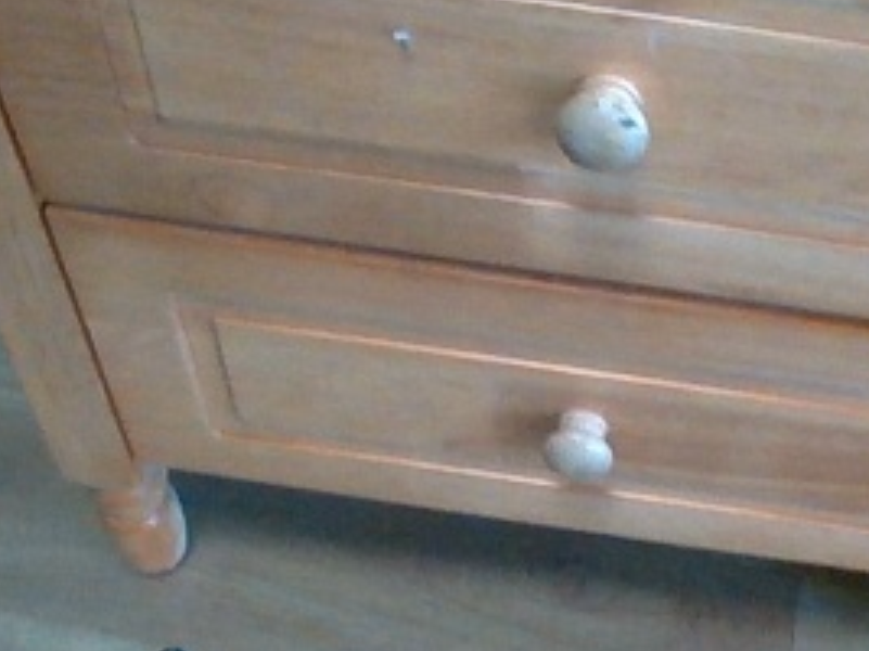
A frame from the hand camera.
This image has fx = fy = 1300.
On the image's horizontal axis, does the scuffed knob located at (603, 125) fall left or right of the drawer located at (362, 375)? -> right
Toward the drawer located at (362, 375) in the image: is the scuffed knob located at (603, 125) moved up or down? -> down
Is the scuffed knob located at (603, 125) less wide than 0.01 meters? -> no
